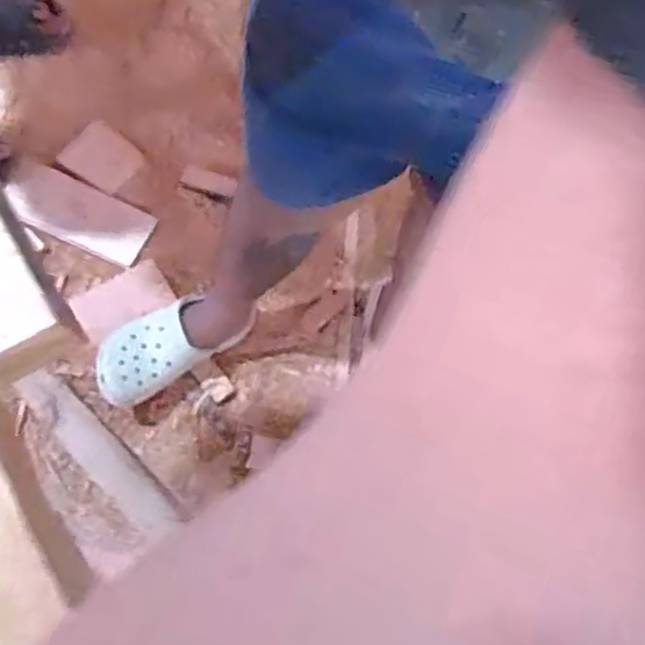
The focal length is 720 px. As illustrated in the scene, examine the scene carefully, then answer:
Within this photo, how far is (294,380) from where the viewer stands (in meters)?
1.167

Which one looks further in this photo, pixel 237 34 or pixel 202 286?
pixel 237 34

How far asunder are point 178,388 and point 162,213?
0.299 metres

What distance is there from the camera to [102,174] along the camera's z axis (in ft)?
3.980

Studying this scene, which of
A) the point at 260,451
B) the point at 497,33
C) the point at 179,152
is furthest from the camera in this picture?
the point at 179,152

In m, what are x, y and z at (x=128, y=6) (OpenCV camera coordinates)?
(-0.352, -0.571, 1.280)

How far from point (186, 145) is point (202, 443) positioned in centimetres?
51.4

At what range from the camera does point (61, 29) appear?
1.249 metres

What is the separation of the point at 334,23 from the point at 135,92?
0.880 meters

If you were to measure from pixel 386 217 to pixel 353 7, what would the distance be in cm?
75.7

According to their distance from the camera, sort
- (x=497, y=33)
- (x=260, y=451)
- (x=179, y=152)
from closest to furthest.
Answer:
(x=497, y=33) → (x=260, y=451) → (x=179, y=152)

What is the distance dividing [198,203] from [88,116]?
251mm

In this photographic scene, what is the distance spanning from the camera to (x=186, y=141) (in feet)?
4.111

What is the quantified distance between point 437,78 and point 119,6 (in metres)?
1.022

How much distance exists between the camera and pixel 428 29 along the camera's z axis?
430mm

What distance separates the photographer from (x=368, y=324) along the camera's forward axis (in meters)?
1.184

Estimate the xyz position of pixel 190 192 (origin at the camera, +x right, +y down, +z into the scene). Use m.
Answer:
(-0.227, -0.222, 1.224)

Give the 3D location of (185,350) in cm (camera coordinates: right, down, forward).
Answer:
(-20.3, 4.1, 107.2)

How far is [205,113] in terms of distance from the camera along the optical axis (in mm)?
1270

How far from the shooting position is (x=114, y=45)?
50.12 inches

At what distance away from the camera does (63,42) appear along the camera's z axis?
49.34 inches

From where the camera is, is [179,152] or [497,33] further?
[179,152]

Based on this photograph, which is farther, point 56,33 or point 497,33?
point 56,33
